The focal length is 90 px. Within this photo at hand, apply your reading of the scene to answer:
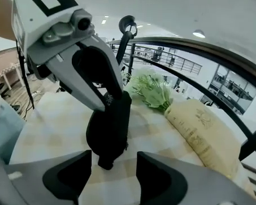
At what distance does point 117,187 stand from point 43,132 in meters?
0.190

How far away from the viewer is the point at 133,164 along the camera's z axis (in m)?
0.126

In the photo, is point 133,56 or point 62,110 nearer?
point 62,110

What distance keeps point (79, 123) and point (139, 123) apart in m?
0.143

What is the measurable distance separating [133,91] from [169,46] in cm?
53.2

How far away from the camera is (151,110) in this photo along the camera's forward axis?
0.839 feet

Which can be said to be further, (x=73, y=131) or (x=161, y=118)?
(x=161, y=118)

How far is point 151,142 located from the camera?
16.7 cm

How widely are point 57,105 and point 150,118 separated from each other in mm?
273

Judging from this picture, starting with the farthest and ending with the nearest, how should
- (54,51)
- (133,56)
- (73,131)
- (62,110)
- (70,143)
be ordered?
1. (133,56)
2. (62,110)
3. (73,131)
4. (70,143)
5. (54,51)

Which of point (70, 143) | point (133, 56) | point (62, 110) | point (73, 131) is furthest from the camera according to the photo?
point (133, 56)

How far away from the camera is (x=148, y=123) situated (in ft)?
0.697

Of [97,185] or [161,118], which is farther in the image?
[161,118]

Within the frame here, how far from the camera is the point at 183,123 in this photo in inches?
7.27

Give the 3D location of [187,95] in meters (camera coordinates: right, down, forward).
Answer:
(3.577, -0.468, 4.704)

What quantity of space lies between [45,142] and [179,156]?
0.280 metres

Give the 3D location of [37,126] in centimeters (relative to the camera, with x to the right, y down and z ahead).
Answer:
(-22.0, 5.5, 13.5)

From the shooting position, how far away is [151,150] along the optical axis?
152mm

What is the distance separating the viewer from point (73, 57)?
0.289 ft

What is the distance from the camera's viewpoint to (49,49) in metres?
0.063

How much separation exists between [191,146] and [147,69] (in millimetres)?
241

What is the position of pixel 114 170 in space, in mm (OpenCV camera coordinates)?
(-18, 109, 112)

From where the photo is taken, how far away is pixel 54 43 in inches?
2.55
